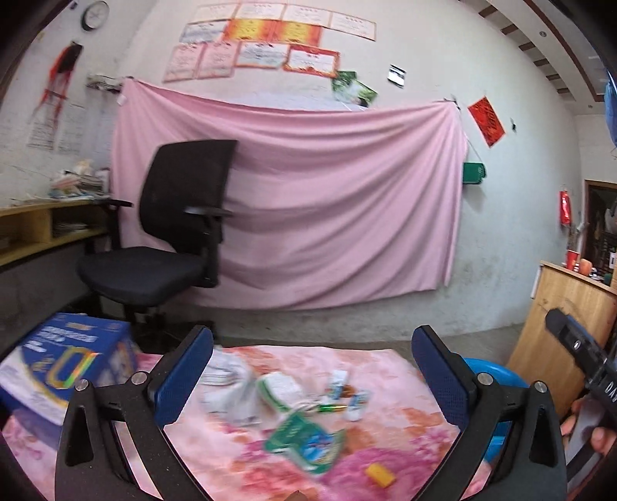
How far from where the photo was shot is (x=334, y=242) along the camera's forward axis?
1.096m

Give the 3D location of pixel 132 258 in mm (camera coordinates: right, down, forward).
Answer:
(-642, -5, 681)

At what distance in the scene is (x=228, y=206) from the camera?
0.966m

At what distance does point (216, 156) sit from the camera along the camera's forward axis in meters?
0.826

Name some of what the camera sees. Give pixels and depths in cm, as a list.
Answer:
- green packet (304, 439): 19.5 cm
- crumpled white wrapper (238, 400): 22.6 cm
- green battery-like stick (332, 408): 26.5 cm
- white-and-green box (280, 388): 27.0 cm

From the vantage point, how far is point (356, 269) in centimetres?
110.5

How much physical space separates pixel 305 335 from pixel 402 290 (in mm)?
577

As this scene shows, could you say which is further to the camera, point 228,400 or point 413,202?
point 413,202

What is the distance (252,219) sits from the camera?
1.002 metres

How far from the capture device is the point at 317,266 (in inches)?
43.41

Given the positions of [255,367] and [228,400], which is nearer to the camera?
[228,400]

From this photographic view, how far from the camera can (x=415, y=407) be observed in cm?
25.9

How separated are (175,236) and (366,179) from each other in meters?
0.892

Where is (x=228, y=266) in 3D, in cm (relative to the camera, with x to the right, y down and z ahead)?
(-36.3, 3.1, 102.2)

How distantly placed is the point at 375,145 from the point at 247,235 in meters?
0.740

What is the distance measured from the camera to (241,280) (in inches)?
41.68

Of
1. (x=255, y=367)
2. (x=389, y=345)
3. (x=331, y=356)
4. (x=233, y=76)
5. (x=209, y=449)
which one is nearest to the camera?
(x=209, y=449)

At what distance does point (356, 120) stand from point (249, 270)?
87.2cm
